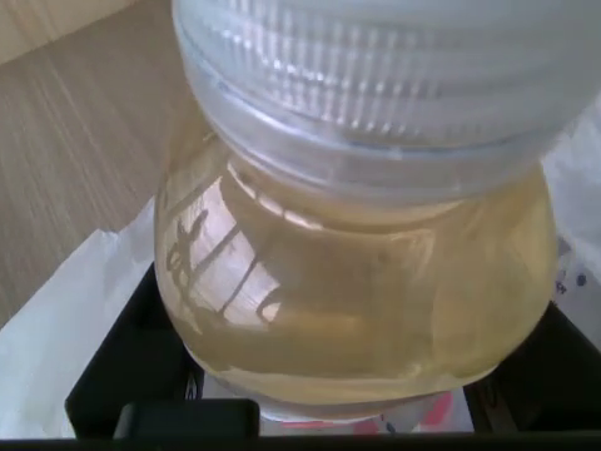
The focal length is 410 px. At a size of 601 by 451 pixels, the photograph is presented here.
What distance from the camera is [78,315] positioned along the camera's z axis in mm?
164

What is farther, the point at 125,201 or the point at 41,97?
the point at 41,97

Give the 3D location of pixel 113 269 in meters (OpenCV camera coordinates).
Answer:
(-0.088, 0.021, 0.188)

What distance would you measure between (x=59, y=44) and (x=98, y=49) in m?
0.048

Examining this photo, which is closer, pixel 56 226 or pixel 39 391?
pixel 39 391

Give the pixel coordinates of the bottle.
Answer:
(358, 251)

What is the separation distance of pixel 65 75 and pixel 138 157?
149mm

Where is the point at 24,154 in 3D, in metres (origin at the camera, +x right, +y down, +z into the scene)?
(-0.234, -0.060, 0.335)

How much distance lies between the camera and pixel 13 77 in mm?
393

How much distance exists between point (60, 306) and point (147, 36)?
34.8 centimetres

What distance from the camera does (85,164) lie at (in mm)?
324

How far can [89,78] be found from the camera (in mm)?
383

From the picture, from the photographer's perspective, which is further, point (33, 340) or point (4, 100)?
point (4, 100)

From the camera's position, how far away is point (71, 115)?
357mm

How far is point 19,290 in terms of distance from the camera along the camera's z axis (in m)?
0.266

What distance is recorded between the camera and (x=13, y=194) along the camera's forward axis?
1.023 ft

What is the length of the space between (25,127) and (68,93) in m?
0.050

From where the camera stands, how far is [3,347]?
144 mm
